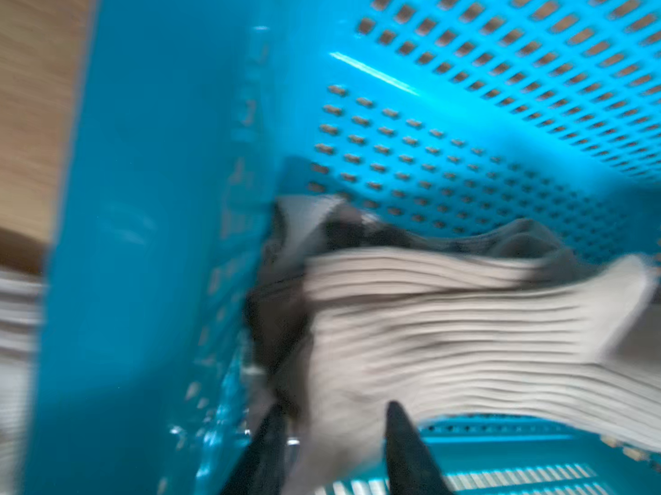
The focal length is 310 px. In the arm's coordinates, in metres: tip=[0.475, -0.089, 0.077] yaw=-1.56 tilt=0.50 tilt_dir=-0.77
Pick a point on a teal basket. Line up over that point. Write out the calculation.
Teal basket: pixel (474, 99)
Where the gripper would land: (280, 334)
Offset right in the image ≈ 0.098 m
Offset up in the image ≈ 0.111 m
Image right, in the arm's axes = (cos(yaw), sin(yaw)) = (cos(-1.56), sin(-1.56)) = (0.011, -1.000)
Image up, in the arm's axes = (-sin(yaw), cos(yaw)) = (1.000, 0.011)
Move = offset right × image right + offset up × image up = 0.098 × (0.011, -1.000) + 0.111 × (1.000, 0.011) = (0.112, -0.097) m
New position = tip + move = (0.475, -0.089) + (0.112, -0.097) = (0.587, -0.186) m
Length of the move = √(0.112² + (-0.097)²) = 0.148 m
Lined up to begin with (within 0.02 m)? 0.148 ≥ 0.02, so no
